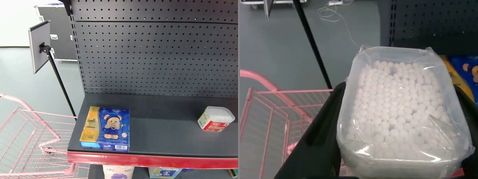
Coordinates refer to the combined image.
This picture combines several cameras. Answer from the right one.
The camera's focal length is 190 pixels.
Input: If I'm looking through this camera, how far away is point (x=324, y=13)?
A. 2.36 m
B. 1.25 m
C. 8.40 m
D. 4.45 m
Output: A
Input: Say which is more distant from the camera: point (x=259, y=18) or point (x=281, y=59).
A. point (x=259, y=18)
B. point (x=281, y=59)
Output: A
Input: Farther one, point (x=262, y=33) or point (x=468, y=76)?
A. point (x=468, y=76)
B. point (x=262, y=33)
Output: B
